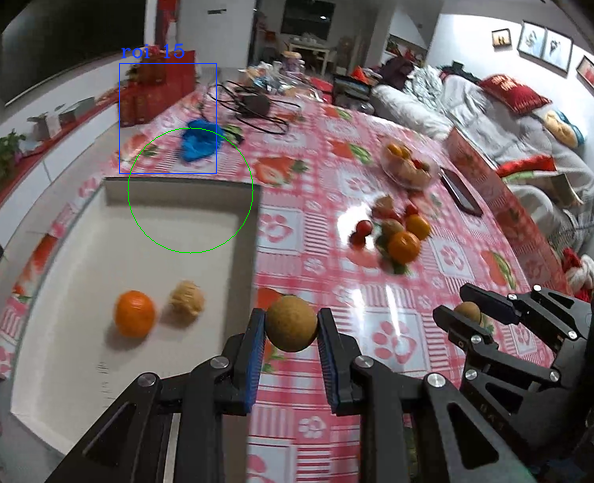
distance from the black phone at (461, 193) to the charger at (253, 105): 18.9 inches
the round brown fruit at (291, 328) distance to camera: 3.9 inches
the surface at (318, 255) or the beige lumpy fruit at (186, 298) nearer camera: The beige lumpy fruit at (186, 298)
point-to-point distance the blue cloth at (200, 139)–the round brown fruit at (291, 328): 14.7 inches
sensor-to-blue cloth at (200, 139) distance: 14.3 inches
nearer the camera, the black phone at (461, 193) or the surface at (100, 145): The black phone at (461, 193)
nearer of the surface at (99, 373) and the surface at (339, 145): The surface at (99, 373)
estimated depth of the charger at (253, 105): 18.2 inches
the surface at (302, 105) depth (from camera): 23.8 inches
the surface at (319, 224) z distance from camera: 11.1 inches
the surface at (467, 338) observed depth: 4.7 inches
